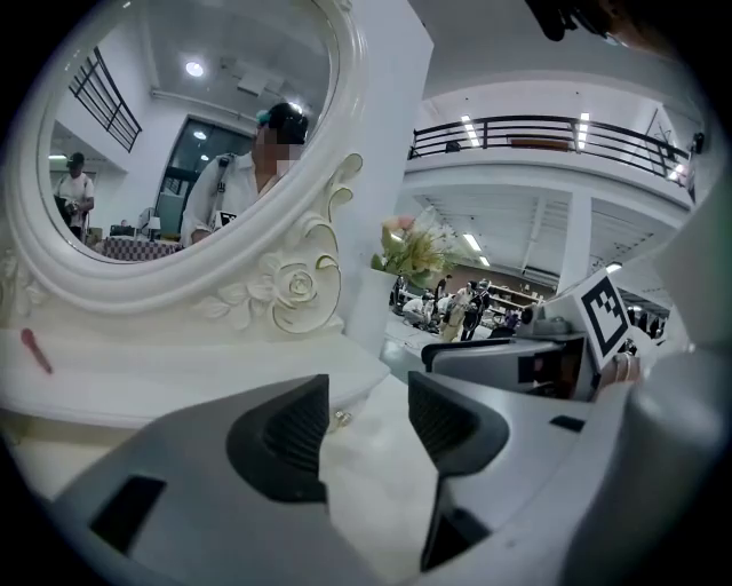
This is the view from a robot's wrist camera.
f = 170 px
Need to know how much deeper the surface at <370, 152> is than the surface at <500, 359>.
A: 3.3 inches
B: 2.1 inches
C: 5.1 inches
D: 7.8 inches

D

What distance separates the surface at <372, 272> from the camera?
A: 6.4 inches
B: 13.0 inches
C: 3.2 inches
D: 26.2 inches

B

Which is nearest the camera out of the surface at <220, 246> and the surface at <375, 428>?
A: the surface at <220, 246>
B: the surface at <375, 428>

A

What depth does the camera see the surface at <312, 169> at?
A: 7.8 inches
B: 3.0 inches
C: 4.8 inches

A

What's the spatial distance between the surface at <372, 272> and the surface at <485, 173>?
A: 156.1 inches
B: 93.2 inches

B

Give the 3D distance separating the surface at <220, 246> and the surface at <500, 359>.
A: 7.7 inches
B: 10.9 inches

B

